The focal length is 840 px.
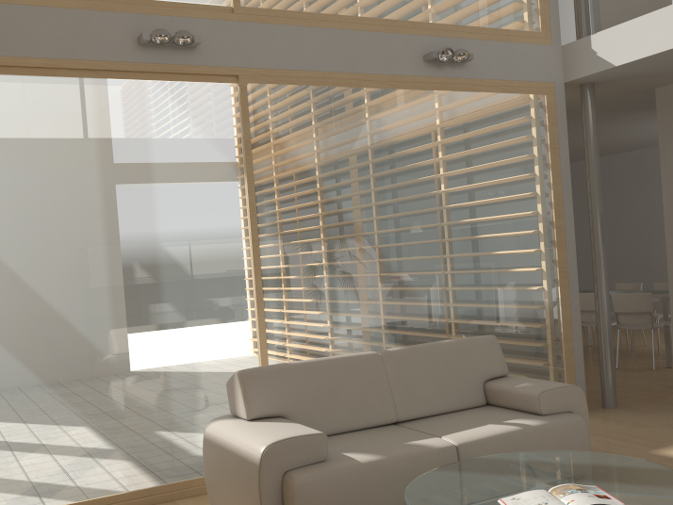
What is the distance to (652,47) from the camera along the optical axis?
5876mm

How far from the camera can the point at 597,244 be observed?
677cm

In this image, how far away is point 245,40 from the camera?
18.1ft

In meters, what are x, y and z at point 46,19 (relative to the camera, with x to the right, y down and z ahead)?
(-1.68, -1.35, 5.00)

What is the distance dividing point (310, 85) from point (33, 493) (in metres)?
3.08

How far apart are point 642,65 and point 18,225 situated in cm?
452

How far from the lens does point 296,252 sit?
18.5 ft

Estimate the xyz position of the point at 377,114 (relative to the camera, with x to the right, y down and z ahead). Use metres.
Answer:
(0.29, -0.98, 5.95)

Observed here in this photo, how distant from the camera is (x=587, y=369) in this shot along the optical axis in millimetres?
8903

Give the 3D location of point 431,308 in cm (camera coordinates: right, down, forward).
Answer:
(69, 41, 608)

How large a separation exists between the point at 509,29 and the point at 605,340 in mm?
2631

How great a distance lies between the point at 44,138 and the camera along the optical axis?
5.00 metres

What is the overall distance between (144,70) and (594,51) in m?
3.41

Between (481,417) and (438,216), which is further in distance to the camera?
(438,216)

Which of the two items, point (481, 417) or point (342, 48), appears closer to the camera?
point (481, 417)

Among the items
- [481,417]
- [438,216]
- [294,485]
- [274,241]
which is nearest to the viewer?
[294,485]

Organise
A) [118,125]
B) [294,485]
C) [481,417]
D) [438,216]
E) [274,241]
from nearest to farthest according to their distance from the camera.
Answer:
[294,485] < [481,417] < [118,125] < [274,241] < [438,216]

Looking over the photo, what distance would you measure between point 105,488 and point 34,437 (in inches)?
20.4

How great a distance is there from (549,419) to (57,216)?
10.1ft

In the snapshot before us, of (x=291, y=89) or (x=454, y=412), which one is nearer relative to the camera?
(x=454, y=412)

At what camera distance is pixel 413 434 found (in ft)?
14.9

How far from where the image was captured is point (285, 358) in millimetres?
5566

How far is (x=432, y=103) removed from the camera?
20.2 ft
